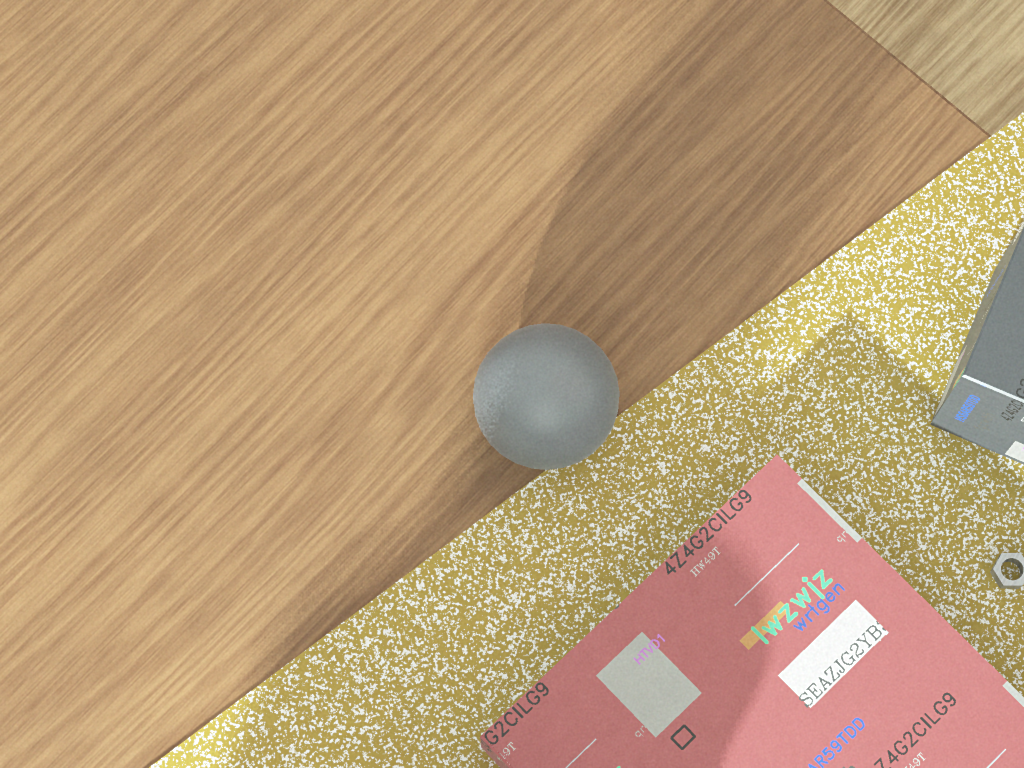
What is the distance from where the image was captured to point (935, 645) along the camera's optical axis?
0.86 meters

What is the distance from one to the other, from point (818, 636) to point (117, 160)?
1.138ft

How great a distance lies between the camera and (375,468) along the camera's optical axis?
91.8 centimetres

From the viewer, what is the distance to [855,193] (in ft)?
3.12

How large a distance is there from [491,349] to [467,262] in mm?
65

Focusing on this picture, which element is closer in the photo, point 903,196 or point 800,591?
point 800,591

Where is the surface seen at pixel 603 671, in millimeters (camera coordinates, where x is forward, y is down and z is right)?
(863, 107, 34)

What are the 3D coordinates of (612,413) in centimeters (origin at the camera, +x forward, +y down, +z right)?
(88.4, 1.1, 3.8)

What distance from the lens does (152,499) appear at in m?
0.92

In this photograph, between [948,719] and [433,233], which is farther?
[433,233]

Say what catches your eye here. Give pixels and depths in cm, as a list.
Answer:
- nut [999,575]: 89.7 cm

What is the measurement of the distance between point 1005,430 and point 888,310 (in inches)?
3.00

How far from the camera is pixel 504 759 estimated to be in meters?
0.85

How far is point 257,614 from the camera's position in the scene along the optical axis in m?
0.90

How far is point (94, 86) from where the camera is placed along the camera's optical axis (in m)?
0.96

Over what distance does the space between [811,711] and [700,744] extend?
1.70 inches

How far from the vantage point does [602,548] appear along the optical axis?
2.977 feet

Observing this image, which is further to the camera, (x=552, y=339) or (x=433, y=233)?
(x=433, y=233)
